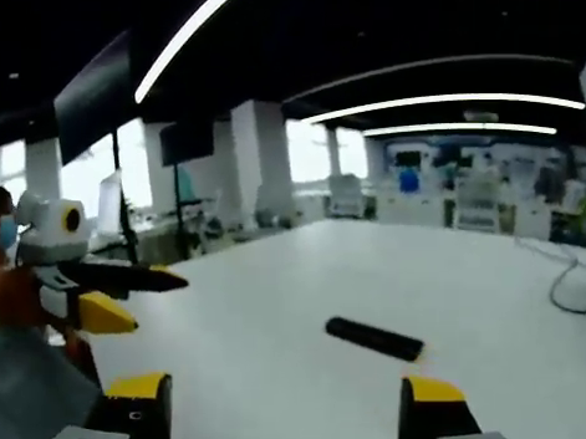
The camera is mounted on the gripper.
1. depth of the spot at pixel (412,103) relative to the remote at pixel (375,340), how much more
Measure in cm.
380.9
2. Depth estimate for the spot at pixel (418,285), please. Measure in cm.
49.1
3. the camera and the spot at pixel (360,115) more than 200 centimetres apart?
yes
